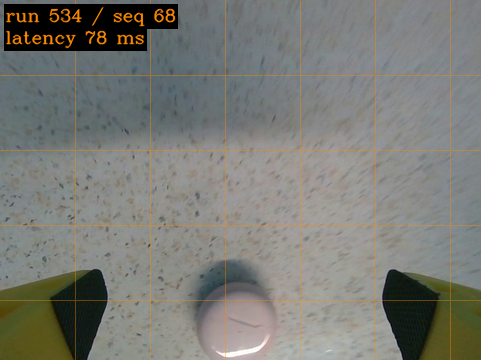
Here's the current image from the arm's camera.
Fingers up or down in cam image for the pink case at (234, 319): Down.
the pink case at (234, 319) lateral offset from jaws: Left: 0.5 cm.
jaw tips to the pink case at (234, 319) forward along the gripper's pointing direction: 4.7 cm.
